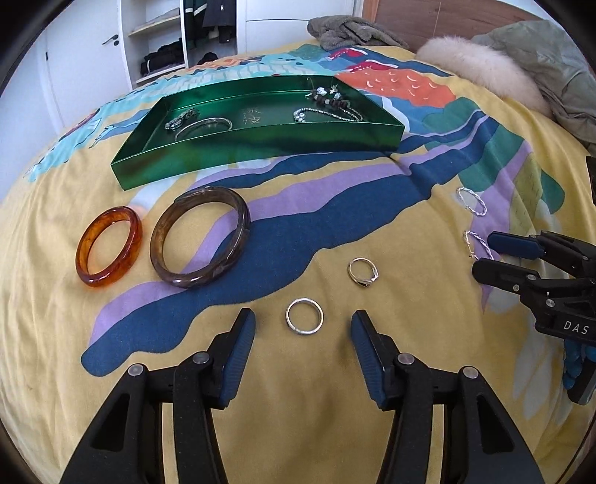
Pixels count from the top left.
Input: Range to the green tray at (x=257, y=148) (metres)? A rough figure will do.
Output: 0.19 metres
Input: How far is the green tray at (x=257, y=148) away from pixel (x=284, y=387) (metres)? A rough figure will do.
Output: 0.19 metres
Input: farther from camera: pixel (x=345, y=175) than the bedspread at (x=298, y=427)? Reply YES or NO.
Output: YES
